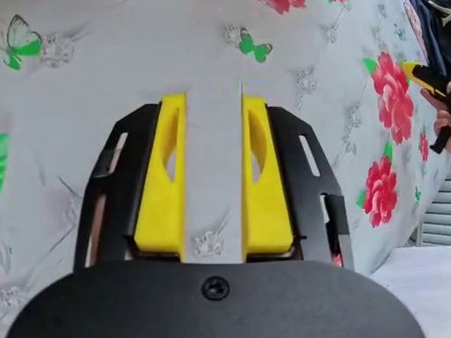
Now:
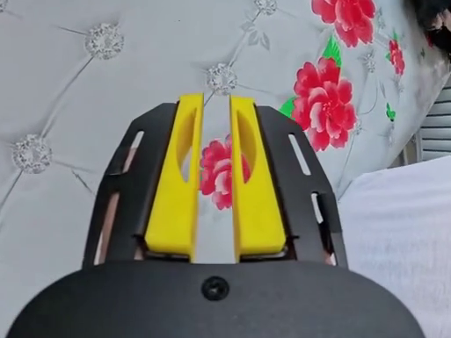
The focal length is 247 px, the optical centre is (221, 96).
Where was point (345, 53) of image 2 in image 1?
[394, 150]
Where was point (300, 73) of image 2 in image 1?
[370, 170]
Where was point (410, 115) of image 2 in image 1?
[429, 192]
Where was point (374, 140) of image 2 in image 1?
[406, 215]
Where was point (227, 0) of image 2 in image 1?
[335, 118]
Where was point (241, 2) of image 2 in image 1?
[342, 119]
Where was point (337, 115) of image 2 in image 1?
[386, 199]
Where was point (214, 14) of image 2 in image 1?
[328, 130]
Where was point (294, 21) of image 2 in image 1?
[369, 130]
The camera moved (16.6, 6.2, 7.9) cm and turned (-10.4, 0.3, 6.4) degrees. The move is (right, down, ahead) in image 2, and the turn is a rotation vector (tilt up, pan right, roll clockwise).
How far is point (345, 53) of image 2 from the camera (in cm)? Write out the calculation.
Match in image 1: (394, 150)
Lens distortion: too large to triangulate
Depth by eye ≈ 36.9 cm
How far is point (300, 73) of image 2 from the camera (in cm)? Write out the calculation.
Match in image 1: (370, 170)
Lens distortion: too large to triangulate
Depth by eye ≈ 31.9 cm
